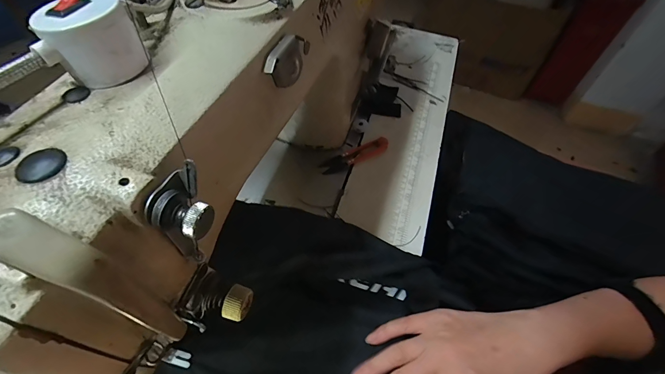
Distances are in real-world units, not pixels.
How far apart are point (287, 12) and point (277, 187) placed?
0.770ft

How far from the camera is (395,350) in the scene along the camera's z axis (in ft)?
0.934

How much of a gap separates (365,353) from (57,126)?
288 mm

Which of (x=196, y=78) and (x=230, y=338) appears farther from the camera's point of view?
(x=230, y=338)

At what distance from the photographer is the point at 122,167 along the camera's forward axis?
12.8 cm

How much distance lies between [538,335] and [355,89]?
337 mm

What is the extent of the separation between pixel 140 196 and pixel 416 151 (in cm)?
39.2

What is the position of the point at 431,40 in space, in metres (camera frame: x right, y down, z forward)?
(0.183, -0.271, 0.612)

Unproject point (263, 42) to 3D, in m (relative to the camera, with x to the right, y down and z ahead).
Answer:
(-0.040, -0.084, 0.191)

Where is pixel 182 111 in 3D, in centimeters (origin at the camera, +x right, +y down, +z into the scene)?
(-6.8, -3.4, 15.0)

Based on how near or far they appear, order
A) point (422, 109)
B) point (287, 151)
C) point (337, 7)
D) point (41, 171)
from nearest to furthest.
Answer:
1. point (41, 171)
2. point (337, 7)
3. point (287, 151)
4. point (422, 109)

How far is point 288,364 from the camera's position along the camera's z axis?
29.7 centimetres

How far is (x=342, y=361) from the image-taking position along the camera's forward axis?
0.303m

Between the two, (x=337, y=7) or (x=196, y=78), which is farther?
(x=337, y=7)

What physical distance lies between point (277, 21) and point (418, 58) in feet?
1.456

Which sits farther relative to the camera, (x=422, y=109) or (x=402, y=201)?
(x=422, y=109)

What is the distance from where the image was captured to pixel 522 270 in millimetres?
475

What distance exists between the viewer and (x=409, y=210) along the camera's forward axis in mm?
408

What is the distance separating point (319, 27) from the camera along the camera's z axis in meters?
0.253

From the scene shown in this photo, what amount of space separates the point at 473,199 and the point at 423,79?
8.32 inches

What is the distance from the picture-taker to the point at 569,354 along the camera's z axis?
0.873ft

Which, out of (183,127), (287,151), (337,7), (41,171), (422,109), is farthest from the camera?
(422,109)

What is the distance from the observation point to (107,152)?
13.0 centimetres
